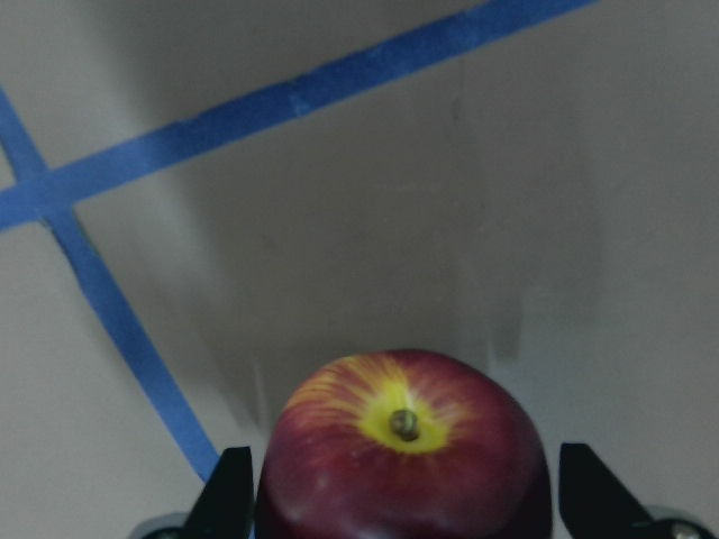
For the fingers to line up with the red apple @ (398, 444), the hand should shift 3 mm left.
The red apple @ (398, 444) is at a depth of 130 mm.
